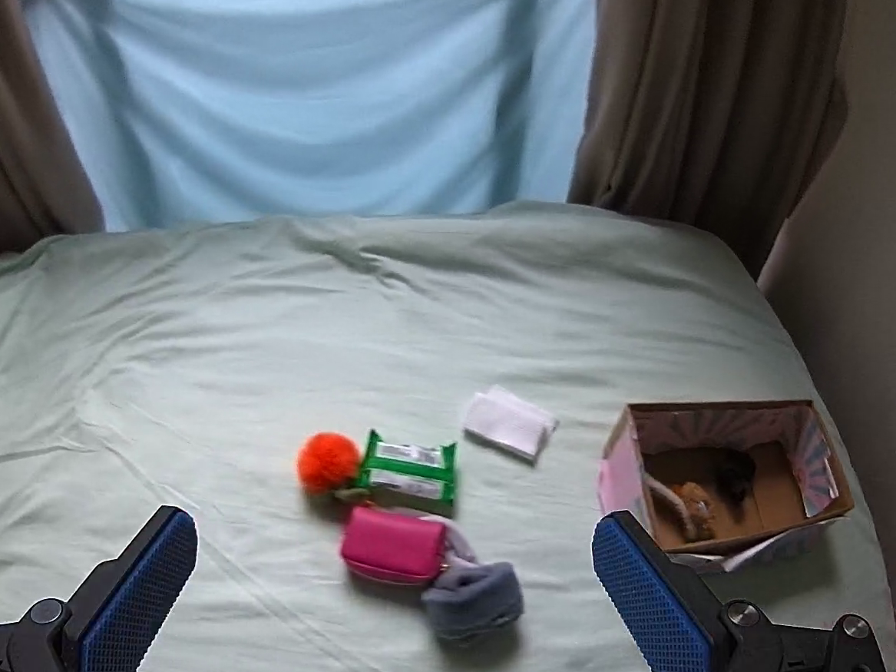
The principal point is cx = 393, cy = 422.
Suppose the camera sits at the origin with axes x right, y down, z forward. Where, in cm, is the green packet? (1.9, 8.4, 49.8)
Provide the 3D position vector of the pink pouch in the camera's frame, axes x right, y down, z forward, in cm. (0.0, 15.8, 42.8)
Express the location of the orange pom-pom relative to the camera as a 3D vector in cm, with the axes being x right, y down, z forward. (-6.9, 7.4, 48.2)
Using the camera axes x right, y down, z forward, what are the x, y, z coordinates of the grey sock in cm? (6.8, 18.4, 37.3)
